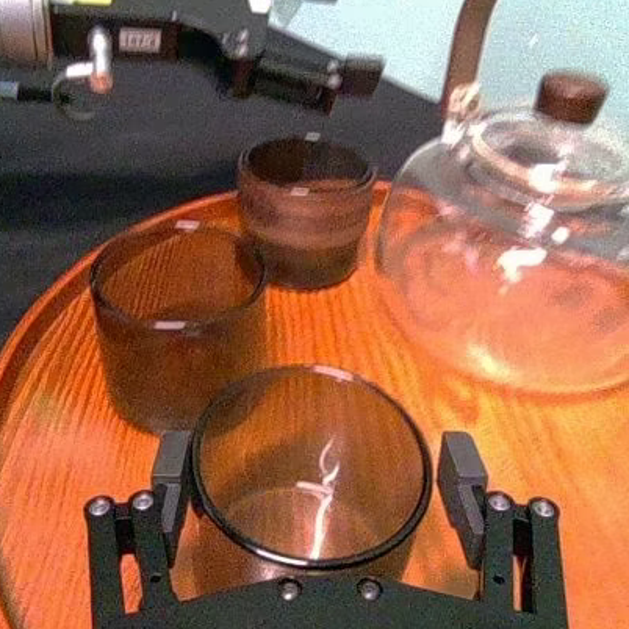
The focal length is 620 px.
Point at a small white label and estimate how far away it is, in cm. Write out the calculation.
Location: (136, 41)
Edges: (119, 40), (160, 40)
Size in pixels = 160 - 119 = 41 px
True size ≈ 1.8 cm
Depth = focal length * true size / size in pixels = 620 * 1.8 / 41 = 27.2 cm
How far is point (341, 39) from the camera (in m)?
0.692
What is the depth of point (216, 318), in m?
0.218
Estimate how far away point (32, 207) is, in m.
0.386
